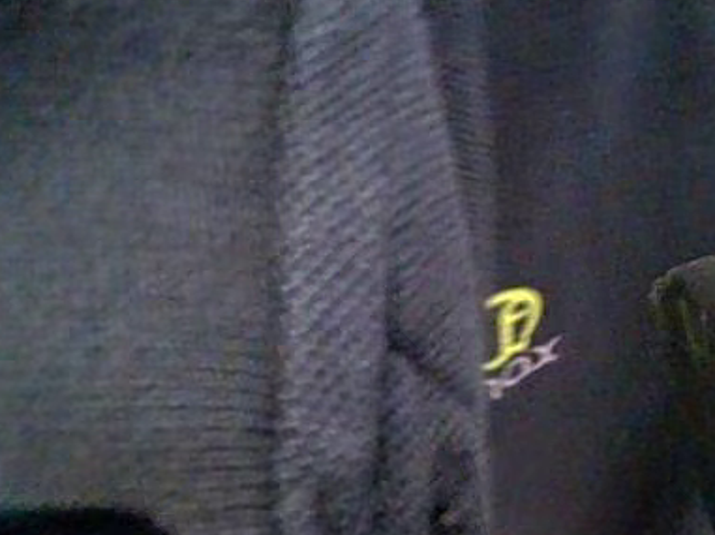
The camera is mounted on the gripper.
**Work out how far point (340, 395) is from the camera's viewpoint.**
6.3 cm

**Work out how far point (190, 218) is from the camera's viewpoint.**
6.5 cm

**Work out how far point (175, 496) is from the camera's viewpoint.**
6.4 cm

